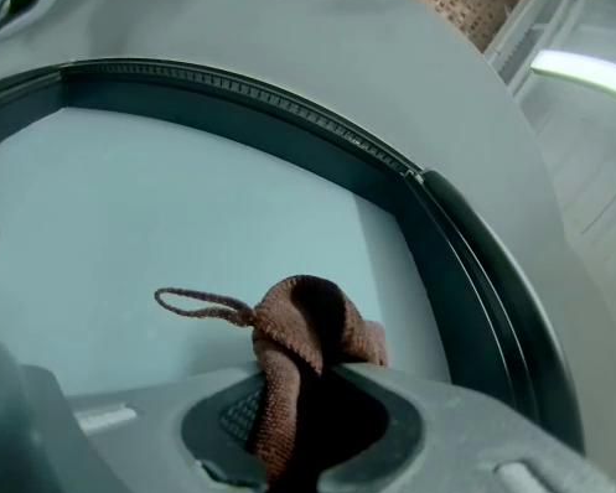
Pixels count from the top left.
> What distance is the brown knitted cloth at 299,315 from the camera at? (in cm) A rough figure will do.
10 centimeters
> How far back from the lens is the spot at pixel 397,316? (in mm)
172 millimeters
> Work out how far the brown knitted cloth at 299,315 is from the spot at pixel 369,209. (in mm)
265 millimeters
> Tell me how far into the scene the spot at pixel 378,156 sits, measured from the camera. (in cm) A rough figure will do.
29 centimeters
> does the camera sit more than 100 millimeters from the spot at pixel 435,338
Yep
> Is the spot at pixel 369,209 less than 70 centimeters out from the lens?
Yep
